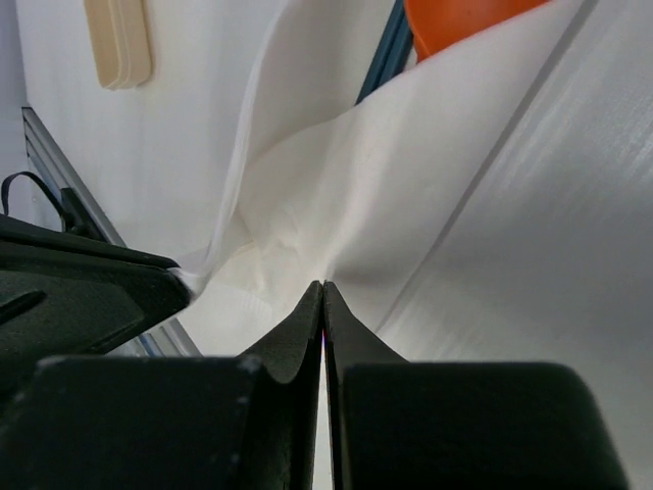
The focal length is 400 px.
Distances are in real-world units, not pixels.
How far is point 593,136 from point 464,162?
36 millimetres

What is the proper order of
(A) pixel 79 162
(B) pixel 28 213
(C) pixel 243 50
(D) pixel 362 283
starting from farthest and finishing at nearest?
(B) pixel 28 213 > (A) pixel 79 162 > (C) pixel 243 50 > (D) pixel 362 283

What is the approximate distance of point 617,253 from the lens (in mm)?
103

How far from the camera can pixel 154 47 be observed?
0.855 ft

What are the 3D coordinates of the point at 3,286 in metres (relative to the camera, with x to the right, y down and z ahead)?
(-0.083, 0.011, 0.101)

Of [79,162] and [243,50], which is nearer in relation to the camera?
[243,50]

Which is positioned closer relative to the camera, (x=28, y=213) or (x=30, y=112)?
(x=30, y=112)

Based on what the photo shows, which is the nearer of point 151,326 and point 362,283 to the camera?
point 151,326

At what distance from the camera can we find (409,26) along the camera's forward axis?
128 millimetres

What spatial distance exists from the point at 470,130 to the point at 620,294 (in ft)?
0.203

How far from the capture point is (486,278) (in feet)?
0.425

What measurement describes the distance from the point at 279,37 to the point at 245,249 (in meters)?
0.109

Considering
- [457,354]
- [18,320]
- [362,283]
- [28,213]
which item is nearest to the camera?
[18,320]

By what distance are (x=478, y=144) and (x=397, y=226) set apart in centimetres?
4.1

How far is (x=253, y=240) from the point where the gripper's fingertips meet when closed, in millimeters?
79

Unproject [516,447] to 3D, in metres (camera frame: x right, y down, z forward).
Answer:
(0.014, 0.015, 0.029)

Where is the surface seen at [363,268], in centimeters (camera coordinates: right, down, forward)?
(1.5, 1.0, 16.4)

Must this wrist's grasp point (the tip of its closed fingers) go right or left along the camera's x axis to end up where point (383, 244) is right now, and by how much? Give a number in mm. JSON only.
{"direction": "right", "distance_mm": 24}

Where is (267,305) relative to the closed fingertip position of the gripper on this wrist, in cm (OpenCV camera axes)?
(-3.0, 1.6, 7.0)

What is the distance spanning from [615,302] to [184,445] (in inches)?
4.56

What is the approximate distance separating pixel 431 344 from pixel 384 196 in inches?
2.30

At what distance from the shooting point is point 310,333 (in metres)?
0.096

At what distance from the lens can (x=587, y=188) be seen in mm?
105

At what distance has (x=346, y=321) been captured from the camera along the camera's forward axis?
10.5cm

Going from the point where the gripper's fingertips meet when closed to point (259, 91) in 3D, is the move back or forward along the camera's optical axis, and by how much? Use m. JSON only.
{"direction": "forward", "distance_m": 0.038}

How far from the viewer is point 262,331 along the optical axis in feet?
0.769

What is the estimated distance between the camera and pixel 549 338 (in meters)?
0.119
